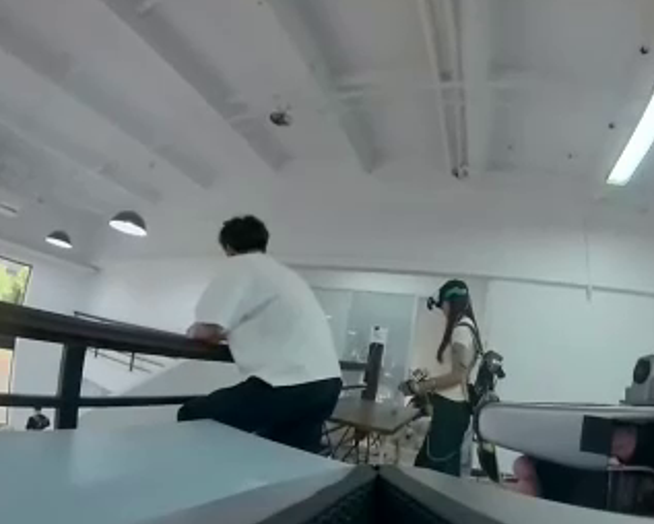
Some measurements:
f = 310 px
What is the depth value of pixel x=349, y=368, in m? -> 3.332 m
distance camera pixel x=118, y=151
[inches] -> 172.0 in
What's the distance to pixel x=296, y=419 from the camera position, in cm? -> 110.7 cm
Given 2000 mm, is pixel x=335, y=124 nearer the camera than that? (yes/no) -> no
